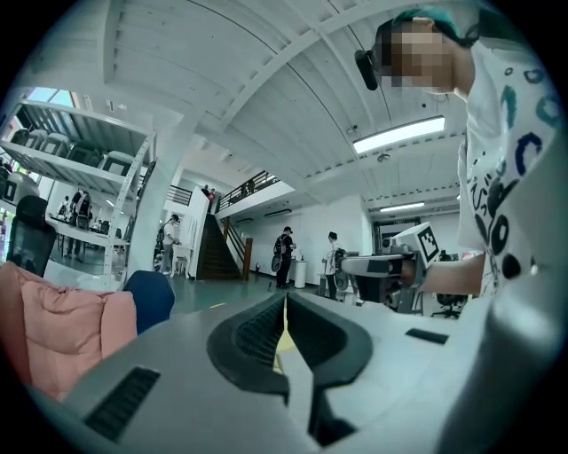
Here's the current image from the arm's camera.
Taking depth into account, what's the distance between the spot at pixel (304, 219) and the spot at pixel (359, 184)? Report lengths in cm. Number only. 193.9
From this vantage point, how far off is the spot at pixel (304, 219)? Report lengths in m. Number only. 4.269
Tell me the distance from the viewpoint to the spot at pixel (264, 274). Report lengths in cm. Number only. 497.0
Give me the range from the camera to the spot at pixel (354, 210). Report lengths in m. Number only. 3.290
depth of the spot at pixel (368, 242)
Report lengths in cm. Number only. 355.1
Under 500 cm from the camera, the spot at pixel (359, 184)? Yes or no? Yes
